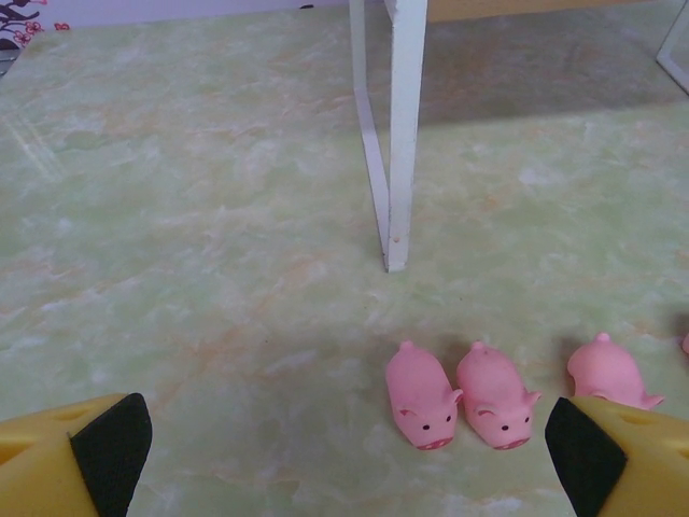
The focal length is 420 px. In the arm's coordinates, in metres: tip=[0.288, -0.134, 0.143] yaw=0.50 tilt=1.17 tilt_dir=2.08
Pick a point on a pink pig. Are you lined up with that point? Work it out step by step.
Pink pig: pixel (498, 404)
Going straight down, the gripper lands at: (356, 491)
Error right in the picture: about 0.065 m
Error up in the picture: about 0.032 m
Picture right, in the arm's axes = (cos(yaw), sin(yaw)) = (cos(0.50), sin(0.50)) = (0.878, 0.479)
Picture up, in the arm's axes = (-sin(yaw), cos(yaw)) = (-0.479, 0.878)
Move = error right * picture right + error up * picture up = 0.065 * (0.878, 0.479) + 0.032 * (-0.479, 0.878) = (0.042, 0.059) m
Target = tip + move = (0.288, -0.134) + (0.042, 0.059) = (0.330, -0.075) m
Length of the move = sqrt(0.042^2 + 0.059^2) = 0.072 m
Lined up (within 0.02 m)? 0.072 >= 0.02, so no
